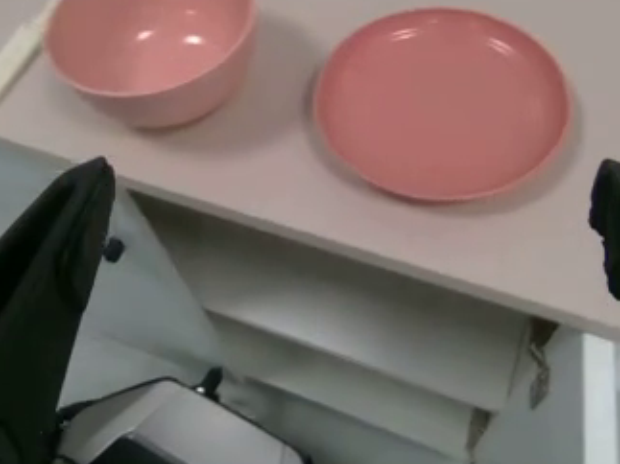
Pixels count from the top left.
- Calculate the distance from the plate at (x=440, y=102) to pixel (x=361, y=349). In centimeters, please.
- 37.2 centimetres
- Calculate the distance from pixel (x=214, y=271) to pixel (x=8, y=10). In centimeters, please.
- 37.7 centimetres
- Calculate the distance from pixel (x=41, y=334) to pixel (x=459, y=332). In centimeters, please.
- 63.3 centimetres
